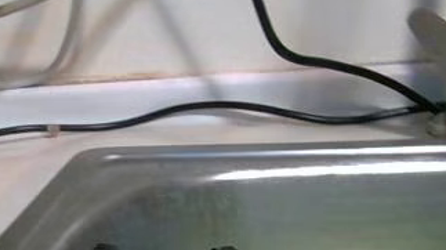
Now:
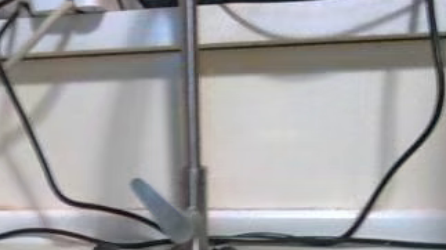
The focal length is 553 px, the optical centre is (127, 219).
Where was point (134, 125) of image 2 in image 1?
out of view
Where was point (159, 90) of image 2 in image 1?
out of view
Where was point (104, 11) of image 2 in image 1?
out of view
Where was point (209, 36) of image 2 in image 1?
out of view
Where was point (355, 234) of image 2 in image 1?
out of view
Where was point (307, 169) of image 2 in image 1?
out of view
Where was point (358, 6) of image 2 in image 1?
out of view
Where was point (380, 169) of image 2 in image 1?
out of view
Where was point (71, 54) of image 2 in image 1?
out of view
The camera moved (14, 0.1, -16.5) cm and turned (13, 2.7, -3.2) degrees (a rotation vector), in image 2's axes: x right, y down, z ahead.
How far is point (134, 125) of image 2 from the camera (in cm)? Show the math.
In image 1: out of view, so can't triangulate
Depth by eye ≈ 57.1 cm
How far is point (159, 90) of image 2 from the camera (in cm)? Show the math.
In image 1: out of view, so can't triangulate
Depth by eye ≈ 56.0 cm
